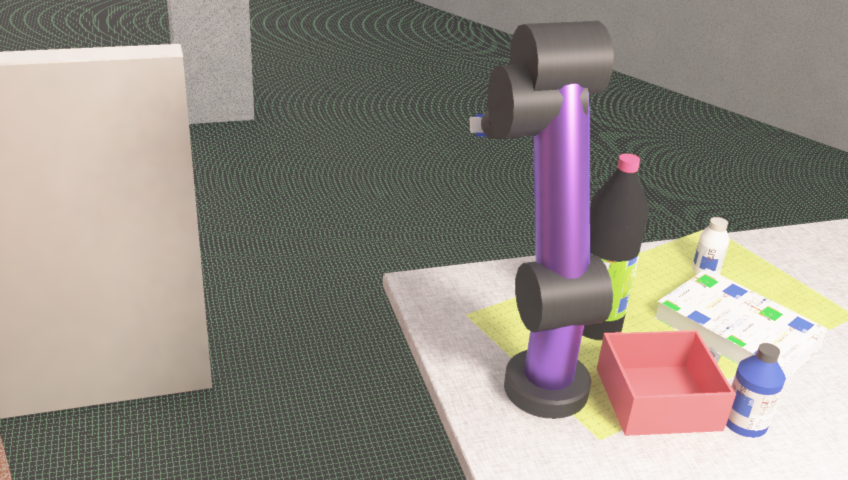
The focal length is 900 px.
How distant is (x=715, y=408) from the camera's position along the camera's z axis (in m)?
1.283

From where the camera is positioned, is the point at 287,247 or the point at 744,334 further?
the point at 287,247

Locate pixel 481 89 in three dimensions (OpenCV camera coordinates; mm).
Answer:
(270, -706, 4232)

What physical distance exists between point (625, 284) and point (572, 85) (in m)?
0.392

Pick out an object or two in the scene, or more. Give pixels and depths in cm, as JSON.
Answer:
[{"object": "bottle", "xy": [711, 247], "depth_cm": 161.4}]

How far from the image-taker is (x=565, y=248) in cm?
121.1

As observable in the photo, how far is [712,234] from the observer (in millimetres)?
1611

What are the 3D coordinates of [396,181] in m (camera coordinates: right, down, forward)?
(-0.105, -0.222, 3.432)

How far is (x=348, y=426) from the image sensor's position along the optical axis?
2.320 m

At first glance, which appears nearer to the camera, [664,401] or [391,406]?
[664,401]

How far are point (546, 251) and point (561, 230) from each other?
0.122 ft

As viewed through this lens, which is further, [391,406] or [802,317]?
[391,406]

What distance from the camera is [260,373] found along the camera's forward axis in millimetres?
2471

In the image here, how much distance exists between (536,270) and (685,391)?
1.134 ft

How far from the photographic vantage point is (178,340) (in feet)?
7.523

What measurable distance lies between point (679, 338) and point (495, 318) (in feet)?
0.979

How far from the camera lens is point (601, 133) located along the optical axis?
153.59 inches

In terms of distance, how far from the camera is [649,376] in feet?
4.591
